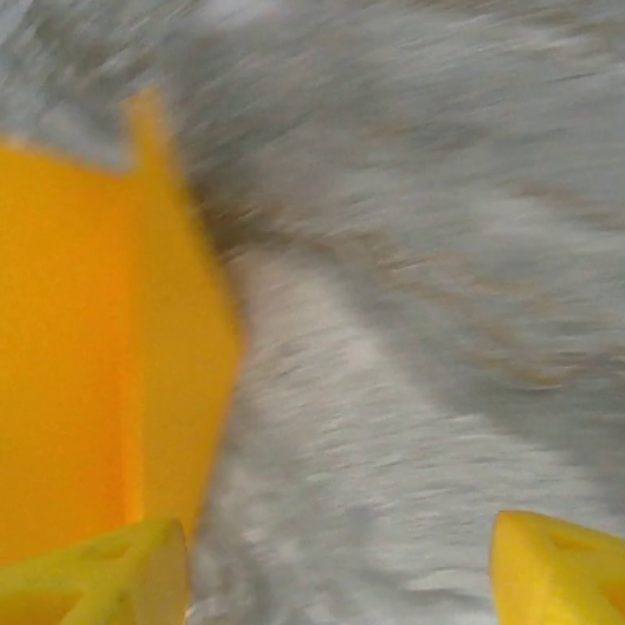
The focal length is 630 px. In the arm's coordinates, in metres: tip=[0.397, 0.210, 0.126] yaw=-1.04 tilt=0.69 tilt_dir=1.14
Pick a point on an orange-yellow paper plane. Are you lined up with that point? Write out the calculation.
Orange-yellow paper plane: at (52, 338)
Spot straight below the gripper: (491, 456)
Offset right in the picture ≈ -0.126 m
Offset up in the picture ≈ 0.039 m
Picture right, in the arm's axes = (cos(yaw), sin(yaw)) = (cos(-1.04), sin(-1.04)) = (0.506, -0.862)
Picture up, in the arm's axes = (-sin(yaw), cos(yaw)) = (0.862, 0.506)
Move = offset right · picture right + offset up · picture up = -0.126 · (0.506, -0.862) + 0.039 · (0.862, 0.506) = (-0.030, 0.128) m
New position = tip + move = (0.397, 0.210) + (-0.030, 0.128) = (0.367, 0.338) m
Distance to move = √((-0.030)² + 0.128²) = 0.131 m
Lined up (within 0.02 m)? 0.131 ≥ 0.02, so no
